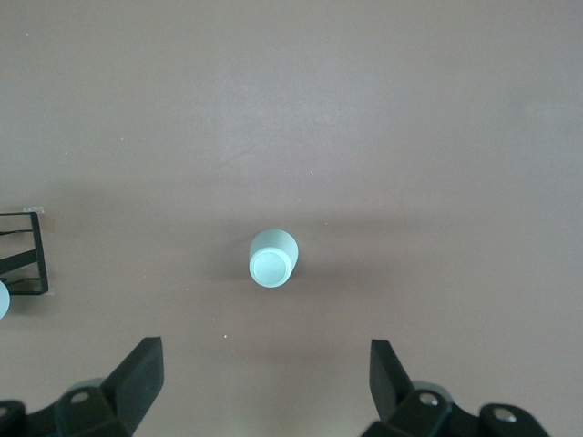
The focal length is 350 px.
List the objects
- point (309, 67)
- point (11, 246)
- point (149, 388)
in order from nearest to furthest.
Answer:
point (149, 388), point (309, 67), point (11, 246)

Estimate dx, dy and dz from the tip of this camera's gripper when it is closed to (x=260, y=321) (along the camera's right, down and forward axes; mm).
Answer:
(-43, 104, 403)

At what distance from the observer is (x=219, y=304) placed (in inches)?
22.16

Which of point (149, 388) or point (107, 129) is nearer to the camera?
point (149, 388)

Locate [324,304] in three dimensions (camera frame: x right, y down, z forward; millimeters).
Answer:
(49, 135, 562)

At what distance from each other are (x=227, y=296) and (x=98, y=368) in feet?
0.831

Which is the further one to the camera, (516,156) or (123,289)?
(123,289)

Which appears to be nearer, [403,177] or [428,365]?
[403,177]

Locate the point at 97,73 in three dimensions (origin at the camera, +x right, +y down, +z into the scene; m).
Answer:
(-0.285, -0.213, 0.506)

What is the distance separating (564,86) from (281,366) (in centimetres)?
60.4

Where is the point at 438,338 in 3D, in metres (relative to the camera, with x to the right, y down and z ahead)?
(0.235, 0.193, 0.570)

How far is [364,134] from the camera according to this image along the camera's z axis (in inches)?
20.39

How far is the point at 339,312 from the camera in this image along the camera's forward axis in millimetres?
564

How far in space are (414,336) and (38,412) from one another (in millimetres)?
555

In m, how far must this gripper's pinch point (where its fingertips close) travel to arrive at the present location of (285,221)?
0.381

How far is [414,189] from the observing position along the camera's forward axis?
0.531m

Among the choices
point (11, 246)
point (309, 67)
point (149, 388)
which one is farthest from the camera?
point (11, 246)

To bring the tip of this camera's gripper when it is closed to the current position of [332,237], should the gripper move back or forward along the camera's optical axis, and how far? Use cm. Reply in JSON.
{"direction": "forward", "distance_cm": 38.0}

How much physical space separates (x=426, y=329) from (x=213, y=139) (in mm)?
448

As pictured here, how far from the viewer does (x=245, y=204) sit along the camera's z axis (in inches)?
21.12

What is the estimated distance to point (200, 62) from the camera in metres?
0.503

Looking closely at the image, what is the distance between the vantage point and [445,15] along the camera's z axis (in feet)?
1.609

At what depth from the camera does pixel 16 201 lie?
0.537 m

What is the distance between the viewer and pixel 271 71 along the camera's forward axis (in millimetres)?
504

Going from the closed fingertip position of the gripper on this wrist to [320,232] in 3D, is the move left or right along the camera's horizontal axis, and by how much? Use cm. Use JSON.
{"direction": "right", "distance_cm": 5.1}

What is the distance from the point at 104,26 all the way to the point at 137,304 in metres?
0.416
